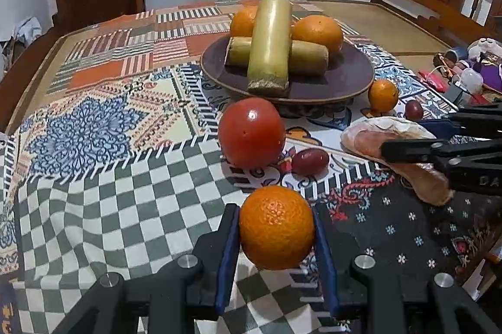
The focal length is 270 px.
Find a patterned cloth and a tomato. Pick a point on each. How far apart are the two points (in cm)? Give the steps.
Patterned cloth: pixel (114, 176), depth ≈ 18.1 cm
Tomato: pixel (251, 127), depth ≈ 16.8 cm
Gap in the image plane ≈ 11.8 cm
Depth gap = 18.1 - 16.8 = 1.3 cm
Straight-line distance = sqrt(gap in the image plane^2 + depth gap^2) = sqrt(11.8^2 + 1.3^2) = 11.9 cm
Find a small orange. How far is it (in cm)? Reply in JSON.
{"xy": [276, 219], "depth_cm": 10.1}
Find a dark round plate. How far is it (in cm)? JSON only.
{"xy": [348, 76], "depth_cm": 28.9}
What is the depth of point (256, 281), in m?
0.14
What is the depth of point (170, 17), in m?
0.99
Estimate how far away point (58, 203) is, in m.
0.14
